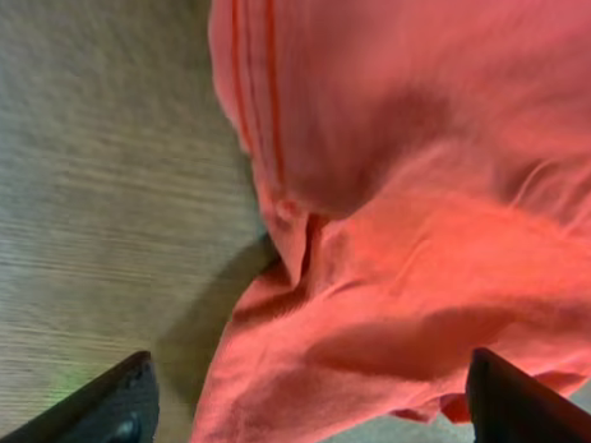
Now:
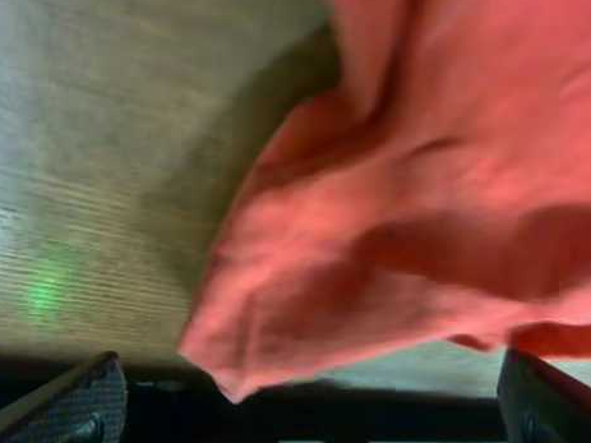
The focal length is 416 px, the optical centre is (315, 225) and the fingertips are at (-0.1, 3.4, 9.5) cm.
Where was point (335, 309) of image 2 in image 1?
[297, 404]
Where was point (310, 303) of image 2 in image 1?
[279, 402]
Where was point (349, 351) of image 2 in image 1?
[313, 434]
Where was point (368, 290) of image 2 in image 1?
[320, 387]
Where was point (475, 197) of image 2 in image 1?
[382, 314]
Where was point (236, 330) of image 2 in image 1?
[228, 428]
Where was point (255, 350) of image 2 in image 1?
[243, 441]
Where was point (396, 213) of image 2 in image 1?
[329, 333]
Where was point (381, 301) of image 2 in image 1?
[330, 395]
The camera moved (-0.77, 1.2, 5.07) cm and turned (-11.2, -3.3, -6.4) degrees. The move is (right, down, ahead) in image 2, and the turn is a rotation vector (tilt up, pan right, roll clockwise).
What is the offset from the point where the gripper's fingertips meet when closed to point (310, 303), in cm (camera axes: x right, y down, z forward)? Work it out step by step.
Same point in image 1: (279, 402)
Lens distortion: small
Without the rotation = (279, 402) rotated by (11.2, 3.3, 6.4) degrees = (291, 308)
Disparity in x = 291 − 310 = -19 px
Pixels from centre = 291 − 315 = -24 px
Depth = (focal length × move right − pixels from centre × move ahead) ÷ disparity = (416 × (-0.77) − (-24) × 5.07) ÷ (-19) = (-320.32 − (-121.68)) ÷ (-19) = -198.64 ÷ (-19) = 10.5 cm
Right of the camera = (x − centre x) × depth ÷ focal length = (310 − 315) × 10.5 ÷ 416 = -0.1 cm
Down from the camera = (y − centre y) × depth ÷ focal length = (303 − 225) × 10.5 ÷ 416 = 2.0 cm
Offset = (right, down, depth) − fingertips = (-0.1, 2.0, 10.5) − (-0.1, 3.4, 9.5) = (0.0, -1.4, 1.0) cm
If I closed now, would that point be between the fingertips? maybe
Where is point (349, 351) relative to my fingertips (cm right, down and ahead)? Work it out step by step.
Same point in image 1: (313, 434)
Lens distortion: small
Without the rotation = (313, 434) rotated by (11.2, 3.3, 6.4) degrees = (319, 340)
Disparity in x = 319 − 349 = -30 px
Pixels from centre = 319 − 315 = 4 px
Depth = (focal length × move right − pixels from centre × move ahead) ÷ disparity = (416 × (-0.77) − 4 × 5.07) ÷ (-30) = (-320.32 − 20.28) ÷ (-30) = -340.6 ÷ (-30) = 11.4 cm
Right of the camera = (x − centre x) × depth ÷ focal length = (349 − 315) × 11.4 ÷ 416 = 0.9 cm
Down from the camera = (y − centre y) × depth ÷ focal length = (351 − 225) × 11.4 ÷ 416 = 3.5 cm
Offset = (right, down, depth) − fingertips = (0.9, 3.5, 11.4) − (-0.1, 3.4, 9.5) = (1.0, 0.1, 1.9) cm
If I closed now, would that point be between the fingertips? no
